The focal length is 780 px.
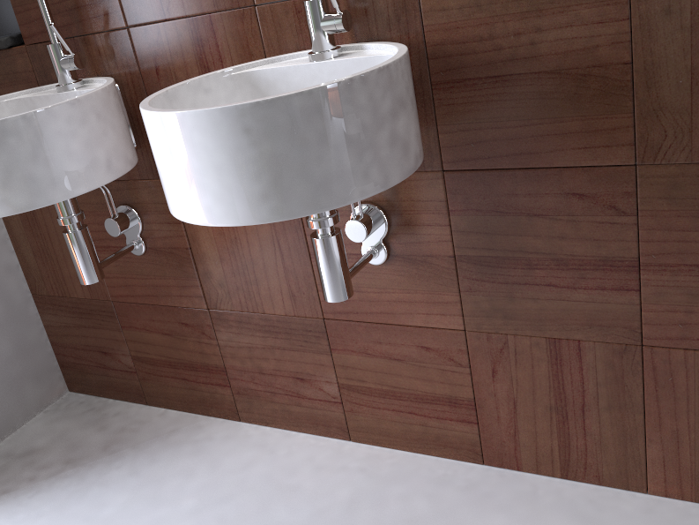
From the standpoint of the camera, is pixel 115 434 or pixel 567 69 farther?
pixel 115 434

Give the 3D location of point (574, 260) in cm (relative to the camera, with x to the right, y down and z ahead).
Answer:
(38, 0, 132)

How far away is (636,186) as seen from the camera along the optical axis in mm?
1229

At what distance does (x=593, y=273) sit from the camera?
132 cm

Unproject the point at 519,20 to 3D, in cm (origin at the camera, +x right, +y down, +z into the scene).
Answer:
(26, -36, 120)

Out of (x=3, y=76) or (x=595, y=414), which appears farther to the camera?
(x=3, y=76)

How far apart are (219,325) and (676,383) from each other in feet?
3.21

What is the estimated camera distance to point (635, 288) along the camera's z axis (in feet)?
4.25

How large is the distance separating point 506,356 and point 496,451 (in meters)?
0.23

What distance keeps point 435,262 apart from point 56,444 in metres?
1.16

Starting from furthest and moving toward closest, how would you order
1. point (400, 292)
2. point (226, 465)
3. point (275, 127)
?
point (226, 465)
point (400, 292)
point (275, 127)

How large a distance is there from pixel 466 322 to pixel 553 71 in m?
0.49

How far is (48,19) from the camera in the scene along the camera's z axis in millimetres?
1582

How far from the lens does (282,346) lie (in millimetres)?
1740

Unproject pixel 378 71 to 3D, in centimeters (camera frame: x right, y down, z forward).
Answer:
(4, -26, 107)

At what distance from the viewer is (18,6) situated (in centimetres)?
168

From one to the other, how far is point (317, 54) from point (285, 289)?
547 millimetres

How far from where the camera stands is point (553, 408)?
4.82 ft

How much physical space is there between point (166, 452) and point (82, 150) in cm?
80

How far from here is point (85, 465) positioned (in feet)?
6.14

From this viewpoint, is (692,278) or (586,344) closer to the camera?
(692,278)

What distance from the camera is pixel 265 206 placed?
107 centimetres

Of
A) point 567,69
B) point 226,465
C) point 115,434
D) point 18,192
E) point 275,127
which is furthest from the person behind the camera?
point 115,434
